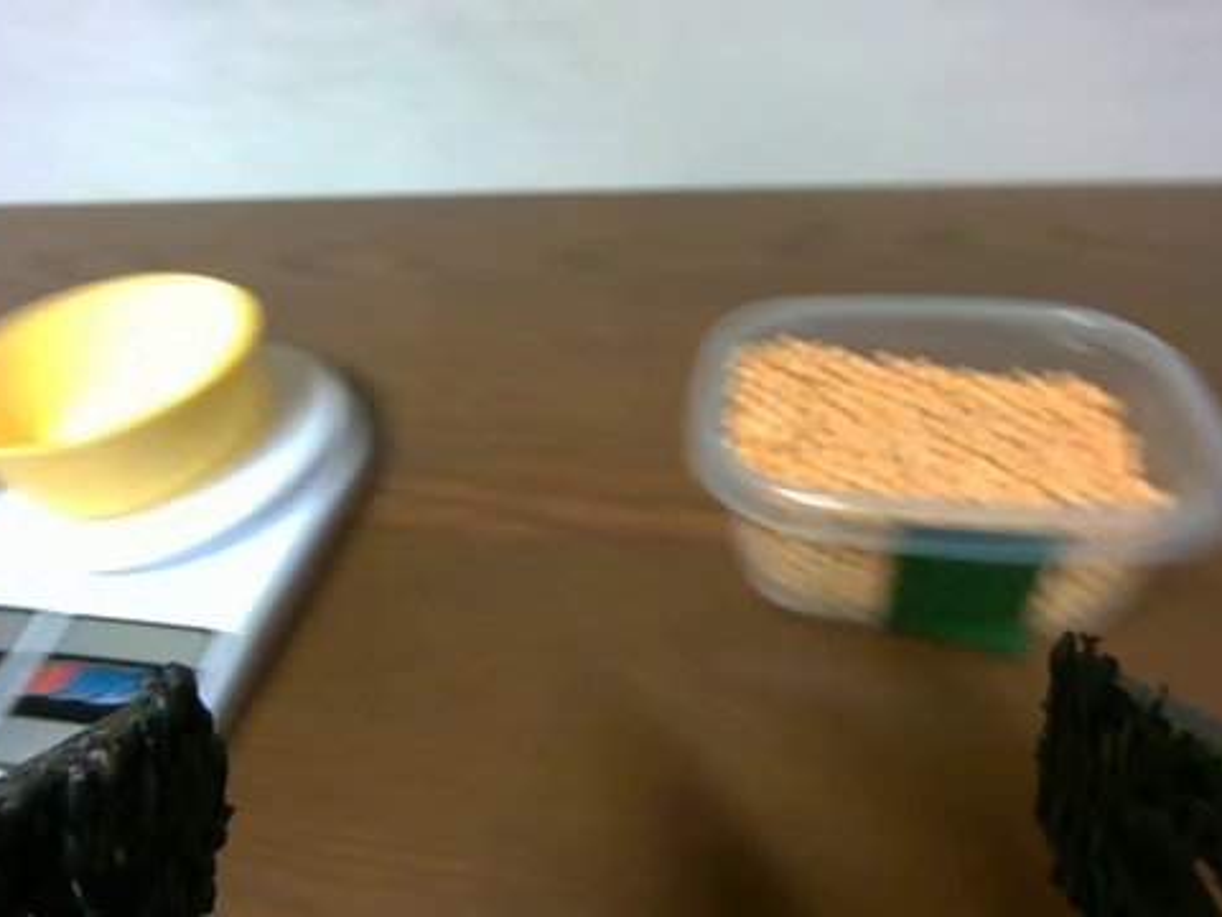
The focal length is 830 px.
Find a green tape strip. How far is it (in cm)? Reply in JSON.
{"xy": [961, 599], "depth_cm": 26.3}
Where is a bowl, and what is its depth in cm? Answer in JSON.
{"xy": [90, 403], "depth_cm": 36.0}
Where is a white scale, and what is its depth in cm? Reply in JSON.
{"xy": [11, 638], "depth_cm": 29.6}
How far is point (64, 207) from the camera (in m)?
0.688
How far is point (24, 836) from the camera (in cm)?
6.8
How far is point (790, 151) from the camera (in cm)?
56.6
